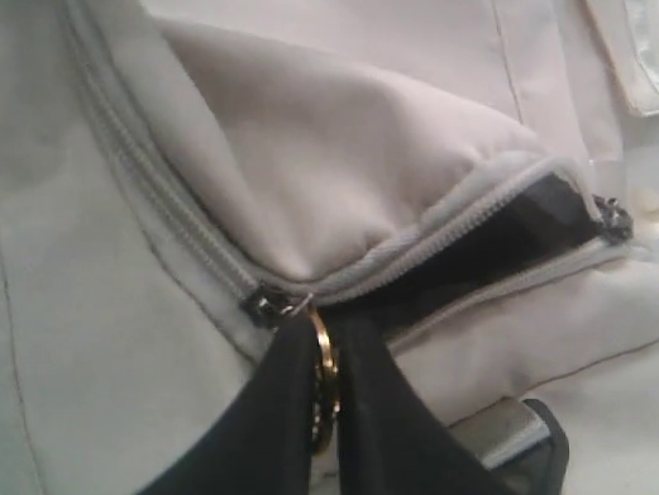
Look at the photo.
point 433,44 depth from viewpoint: 27 cm
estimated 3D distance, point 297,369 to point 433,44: 21 cm
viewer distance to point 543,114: 29 cm
